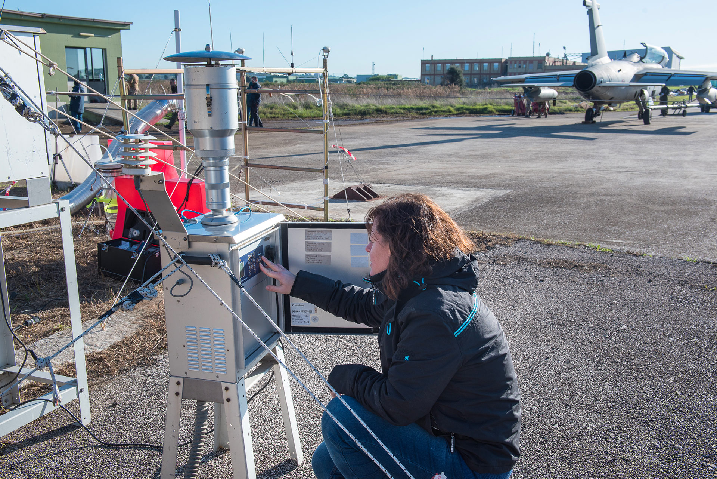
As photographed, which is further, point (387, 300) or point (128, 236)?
point (128, 236)

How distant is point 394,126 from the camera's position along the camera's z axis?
87.8ft

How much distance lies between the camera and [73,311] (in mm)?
3053

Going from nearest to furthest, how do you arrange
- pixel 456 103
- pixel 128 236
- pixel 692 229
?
pixel 128 236 → pixel 692 229 → pixel 456 103

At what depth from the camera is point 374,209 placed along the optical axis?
6.85 ft

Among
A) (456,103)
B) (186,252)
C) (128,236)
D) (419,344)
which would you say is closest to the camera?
(419,344)

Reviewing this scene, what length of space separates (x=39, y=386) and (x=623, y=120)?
107ft

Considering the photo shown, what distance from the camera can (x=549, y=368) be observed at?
3.80 meters

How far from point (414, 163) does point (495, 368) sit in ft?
42.7

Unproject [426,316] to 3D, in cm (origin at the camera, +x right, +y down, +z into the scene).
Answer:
(24, 27, 174)

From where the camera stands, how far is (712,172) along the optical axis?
42.1 feet

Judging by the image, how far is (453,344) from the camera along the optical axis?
5.70 feet

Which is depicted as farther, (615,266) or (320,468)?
(615,266)

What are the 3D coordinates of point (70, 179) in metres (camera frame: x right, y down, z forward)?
(-5.62, -1.16, 9.80)

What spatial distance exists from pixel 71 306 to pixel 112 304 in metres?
1.84

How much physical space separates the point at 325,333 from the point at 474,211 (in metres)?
6.75

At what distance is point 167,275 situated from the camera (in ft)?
6.89

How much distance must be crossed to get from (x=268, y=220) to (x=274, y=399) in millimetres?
1592

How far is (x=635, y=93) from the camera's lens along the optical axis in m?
25.7

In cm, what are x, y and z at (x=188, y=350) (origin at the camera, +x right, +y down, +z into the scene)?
(-74, 48, 219)

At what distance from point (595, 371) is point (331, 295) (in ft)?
8.01

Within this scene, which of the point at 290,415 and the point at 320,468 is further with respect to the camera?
the point at 290,415

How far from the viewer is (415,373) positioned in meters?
1.74
